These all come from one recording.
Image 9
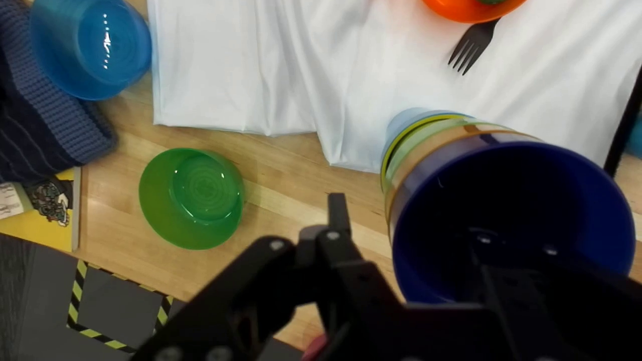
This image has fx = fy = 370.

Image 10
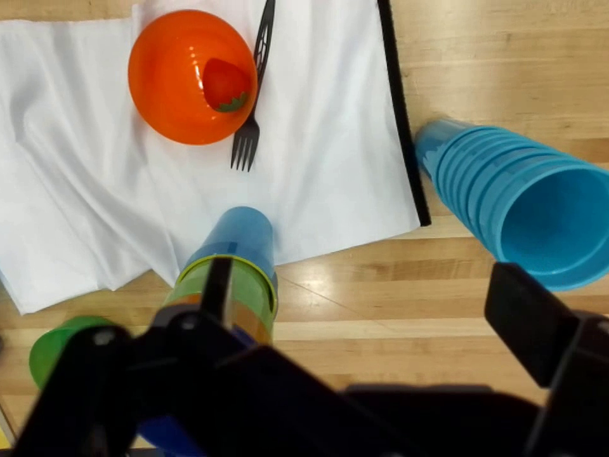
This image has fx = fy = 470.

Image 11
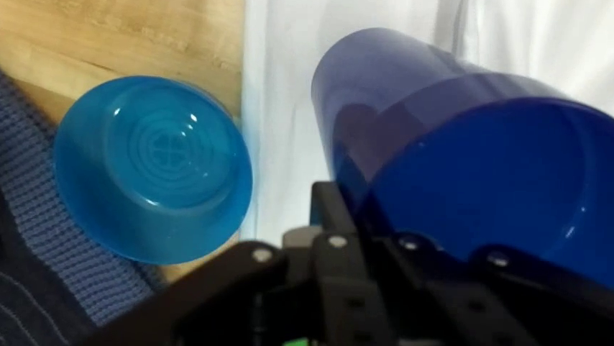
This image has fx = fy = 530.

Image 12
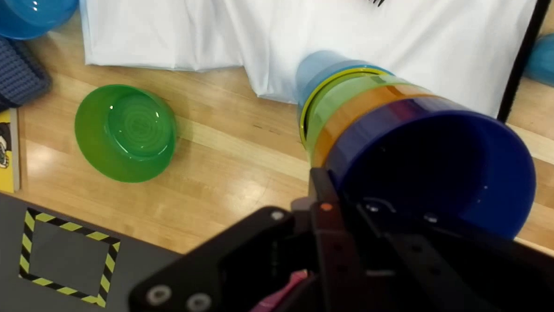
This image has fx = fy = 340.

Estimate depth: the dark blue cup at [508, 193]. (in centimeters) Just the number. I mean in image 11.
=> 20.1
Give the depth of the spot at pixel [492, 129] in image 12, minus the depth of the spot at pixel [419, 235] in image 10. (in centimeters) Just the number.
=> -36.6
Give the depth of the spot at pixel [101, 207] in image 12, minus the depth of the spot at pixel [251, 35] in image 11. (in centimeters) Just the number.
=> 17.6
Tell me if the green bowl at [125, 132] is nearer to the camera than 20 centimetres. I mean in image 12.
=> No
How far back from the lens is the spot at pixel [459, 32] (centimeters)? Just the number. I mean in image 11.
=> 29.6
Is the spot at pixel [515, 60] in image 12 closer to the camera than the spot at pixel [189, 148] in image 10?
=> Yes
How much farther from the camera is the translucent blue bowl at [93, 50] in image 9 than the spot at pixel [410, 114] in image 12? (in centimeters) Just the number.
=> 26.8
